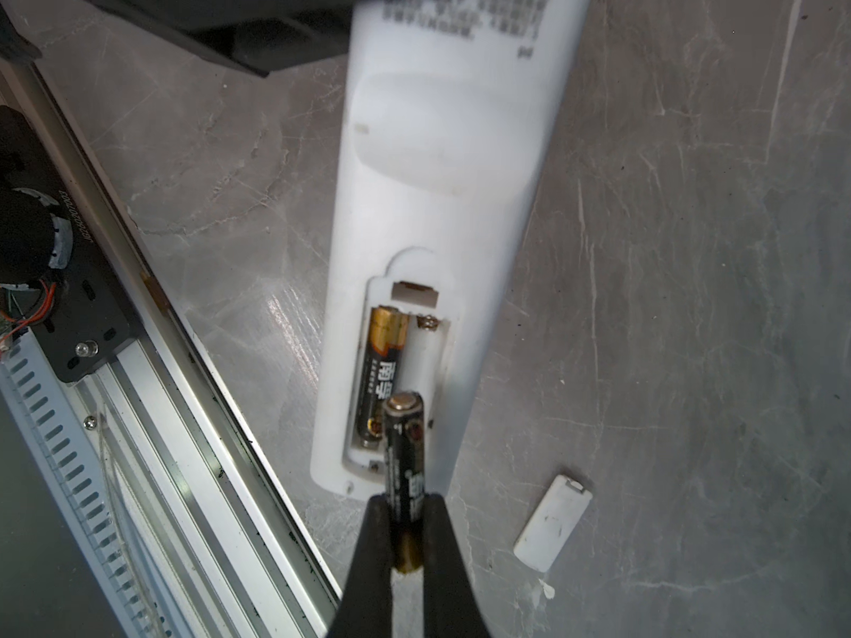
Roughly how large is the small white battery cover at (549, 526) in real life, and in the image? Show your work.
Actual size ≈ 6.1 cm
Opposite edges: (526, 564), (576, 482)
Size in pixels = √((576 - 526)² + (564 - 482)²) = 96 px
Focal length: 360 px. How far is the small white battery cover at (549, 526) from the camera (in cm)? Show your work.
Depth = focal length · actual size / size in pixels = 360 · 6.1 / 96 = 22.9 cm
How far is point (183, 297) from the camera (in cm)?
26.5
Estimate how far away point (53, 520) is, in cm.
27.1
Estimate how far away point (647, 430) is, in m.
0.231
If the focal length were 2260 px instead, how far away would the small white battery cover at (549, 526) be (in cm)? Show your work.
Depth = focal length · actual size / size in pixels = 2260 · 6.1 / 96 = 143.6 cm
